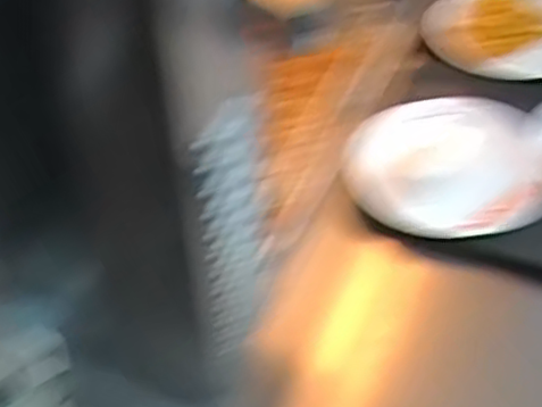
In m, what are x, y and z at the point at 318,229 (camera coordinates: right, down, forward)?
(0.056, 0.030, 0.900)

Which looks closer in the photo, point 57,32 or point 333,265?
point 57,32

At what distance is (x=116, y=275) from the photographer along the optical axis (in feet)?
2.352

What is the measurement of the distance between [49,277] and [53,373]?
97 mm

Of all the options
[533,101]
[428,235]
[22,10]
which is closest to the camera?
[22,10]

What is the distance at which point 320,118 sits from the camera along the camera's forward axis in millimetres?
919

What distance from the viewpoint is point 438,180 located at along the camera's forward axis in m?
0.907

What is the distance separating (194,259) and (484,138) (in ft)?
1.518

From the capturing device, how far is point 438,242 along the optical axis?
0.877 m

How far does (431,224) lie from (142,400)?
0.380 metres

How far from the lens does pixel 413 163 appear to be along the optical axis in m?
0.916

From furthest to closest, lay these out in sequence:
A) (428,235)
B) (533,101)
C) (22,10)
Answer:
1. (533,101)
2. (428,235)
3. (22,10)

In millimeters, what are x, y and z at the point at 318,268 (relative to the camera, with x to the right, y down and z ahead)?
(58, 79, 921)

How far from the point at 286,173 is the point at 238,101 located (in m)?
0.315

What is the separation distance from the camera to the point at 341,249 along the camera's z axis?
35.83 inches

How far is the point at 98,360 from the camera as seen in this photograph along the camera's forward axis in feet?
2.466

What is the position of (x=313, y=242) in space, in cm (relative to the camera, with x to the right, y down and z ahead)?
(5.0, 4.7, 90.8)

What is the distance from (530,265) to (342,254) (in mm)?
212

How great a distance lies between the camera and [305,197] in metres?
0.888

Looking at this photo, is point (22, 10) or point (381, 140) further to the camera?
point (381, 140)

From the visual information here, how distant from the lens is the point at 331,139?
910 millimetres

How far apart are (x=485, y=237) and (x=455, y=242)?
0.036 m

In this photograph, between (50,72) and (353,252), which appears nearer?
(50,72)
